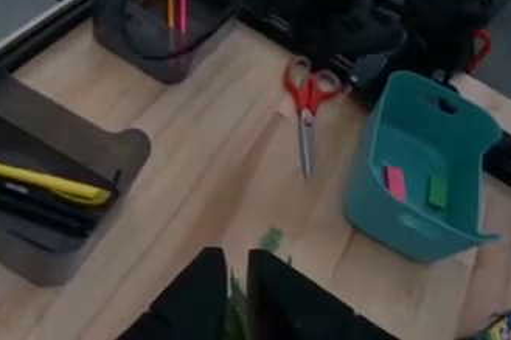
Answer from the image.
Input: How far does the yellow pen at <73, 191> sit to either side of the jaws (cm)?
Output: left by 12.0 cm
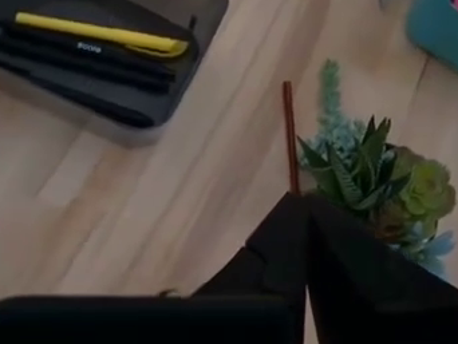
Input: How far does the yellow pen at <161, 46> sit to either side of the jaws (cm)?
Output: left by 10.3 cm
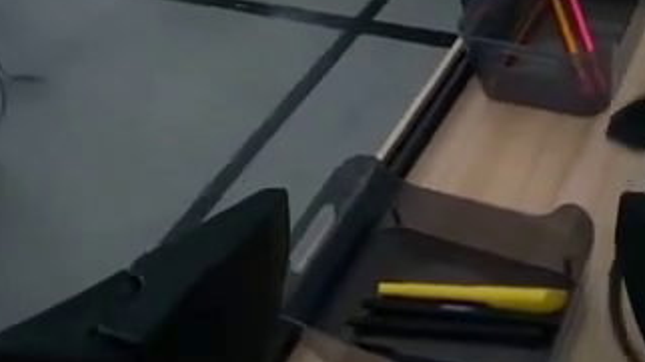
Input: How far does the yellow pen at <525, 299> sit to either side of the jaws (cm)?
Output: right by 7.1 cm
